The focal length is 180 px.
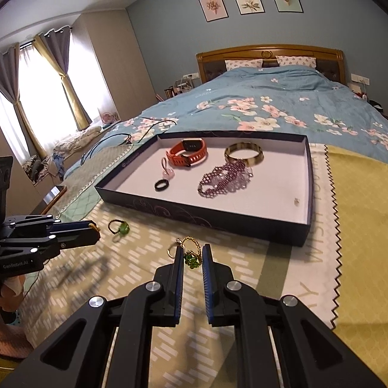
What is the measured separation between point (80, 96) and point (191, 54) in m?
1.63

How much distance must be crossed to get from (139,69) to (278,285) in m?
3.12

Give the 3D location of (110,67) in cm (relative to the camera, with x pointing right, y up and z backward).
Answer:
(-113.0, 177.2, -189.6)

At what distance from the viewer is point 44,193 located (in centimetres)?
154.0

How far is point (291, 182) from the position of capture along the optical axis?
212 millimetres

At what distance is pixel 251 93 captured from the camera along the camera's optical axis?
81.7 cm

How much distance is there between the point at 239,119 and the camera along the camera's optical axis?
556 millimetres

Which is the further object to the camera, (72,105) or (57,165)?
(72,105)

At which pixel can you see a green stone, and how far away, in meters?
(192, 260), 0.126 meters

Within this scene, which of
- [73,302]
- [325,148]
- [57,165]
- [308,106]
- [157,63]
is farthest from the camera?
[157,63]

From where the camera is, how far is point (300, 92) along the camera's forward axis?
3.123 feet

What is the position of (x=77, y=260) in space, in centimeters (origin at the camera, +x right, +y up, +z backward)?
(-15.5, -8.5, -19.6)

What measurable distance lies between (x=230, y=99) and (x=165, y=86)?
2227 mm

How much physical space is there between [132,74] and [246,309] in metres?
3.01

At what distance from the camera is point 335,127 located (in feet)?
1.67

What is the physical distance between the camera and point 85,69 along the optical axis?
182.5 centimetres

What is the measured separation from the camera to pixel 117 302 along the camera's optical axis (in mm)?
69

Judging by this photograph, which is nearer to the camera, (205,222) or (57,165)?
(205,222)
